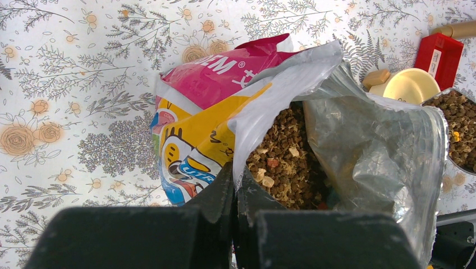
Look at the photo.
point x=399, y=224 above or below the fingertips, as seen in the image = below
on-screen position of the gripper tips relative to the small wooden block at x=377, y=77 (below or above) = below
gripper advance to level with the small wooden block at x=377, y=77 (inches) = 10.4
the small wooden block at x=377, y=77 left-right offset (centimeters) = 24.0 right
